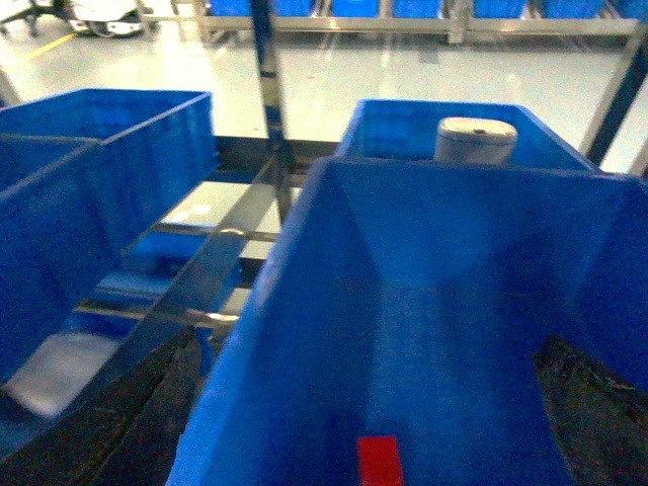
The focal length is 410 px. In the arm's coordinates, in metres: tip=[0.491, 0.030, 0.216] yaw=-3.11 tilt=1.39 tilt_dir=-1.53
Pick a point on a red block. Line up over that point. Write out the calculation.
Red block: at (382, 461)
Spot straight below the gripper: below the picture
Gap right in the picture ≈ 0.021 m
Gap up in the picture ≈ 0.067 m
Picture right, in the arm's axes = (cos(yaw), sin(yaw)) = (cos(-3.11), sin(-3.11)) = (-1.000, -0.032)
Picture up, in the arm's axes = (-sin(yaw), cos(yaw)) = (0.032, -1.000)
Move = gap right * picture right + gap up * picture up = 0.021 * (-1.000, -0.032) + 0.067 * (0.032, -1.000) = (-0.019, -0.068) m
Goal = tip + move = (0.491, 0.030) + (-0.019, -0.068) = (0.472, -0.038) m
Length of the move = sqrt((-0.019)^2 + (-0.068)^2) = 0.071 m
Already lined up (within 0.02 m)? 0.071 >= 0.02, so no
